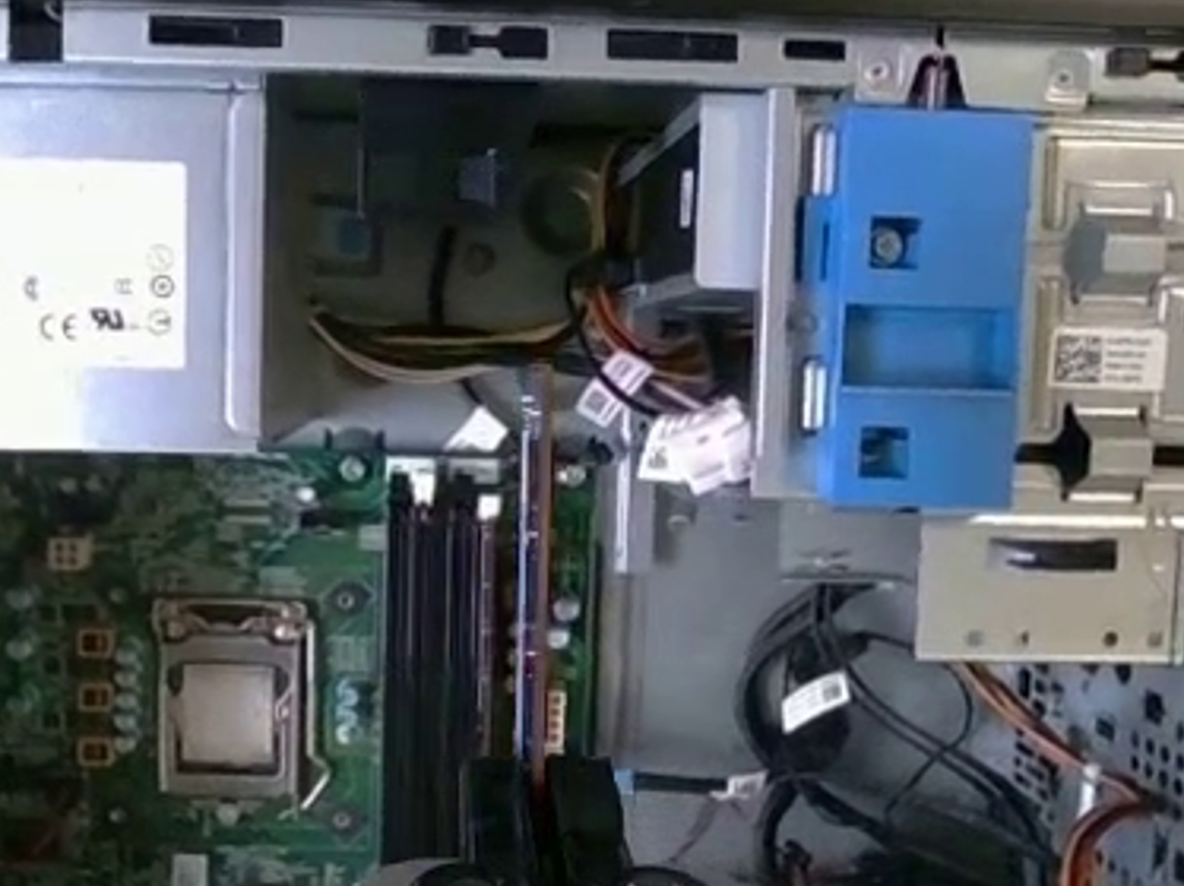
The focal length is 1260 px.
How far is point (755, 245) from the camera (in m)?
0.264
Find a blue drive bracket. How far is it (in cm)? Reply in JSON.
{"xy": [919, 223], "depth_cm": 25.5}
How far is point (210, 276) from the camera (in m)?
0.265
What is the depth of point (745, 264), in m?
0.265
